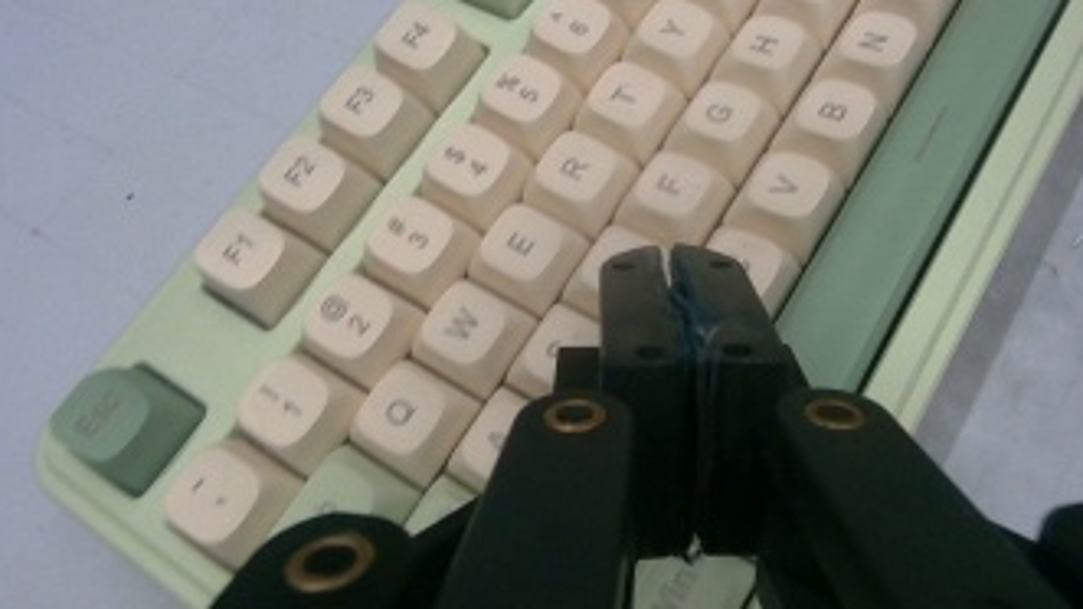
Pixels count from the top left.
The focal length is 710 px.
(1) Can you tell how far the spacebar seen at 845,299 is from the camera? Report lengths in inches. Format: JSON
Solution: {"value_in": 4.8}
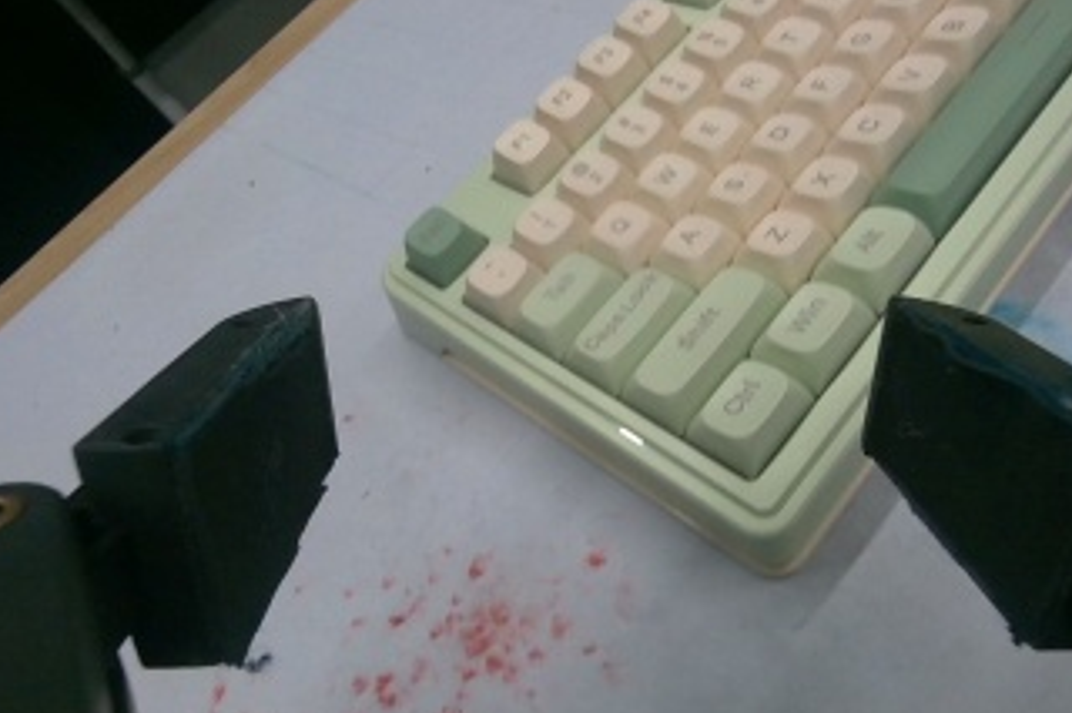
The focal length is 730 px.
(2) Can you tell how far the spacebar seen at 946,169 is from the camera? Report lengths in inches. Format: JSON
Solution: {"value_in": 6.4}
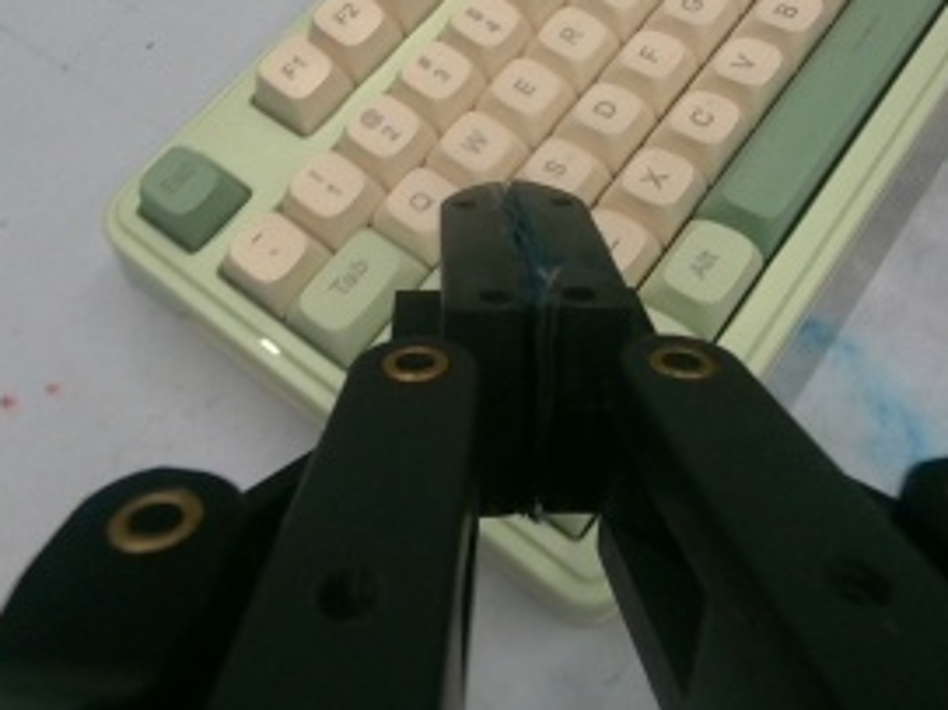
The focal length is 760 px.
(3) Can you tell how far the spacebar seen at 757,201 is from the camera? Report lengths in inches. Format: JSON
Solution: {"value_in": 6.2}
